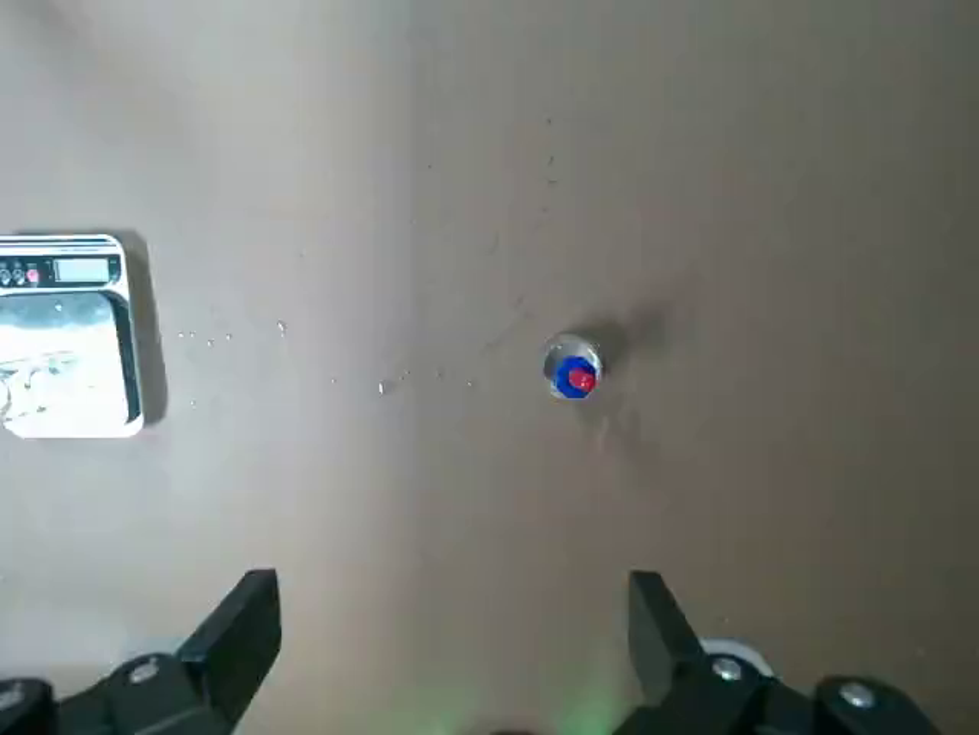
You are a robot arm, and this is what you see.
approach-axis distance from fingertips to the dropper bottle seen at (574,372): 34 centimeters.
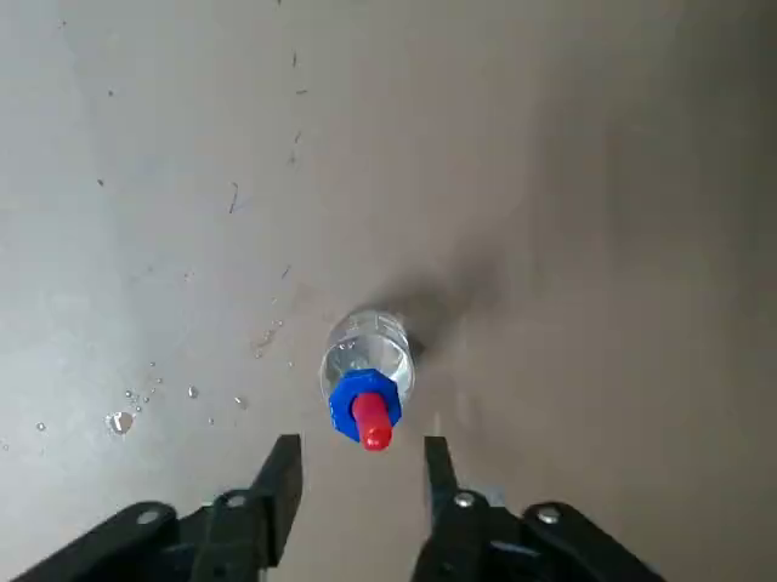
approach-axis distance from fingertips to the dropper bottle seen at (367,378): 7 centimeters.
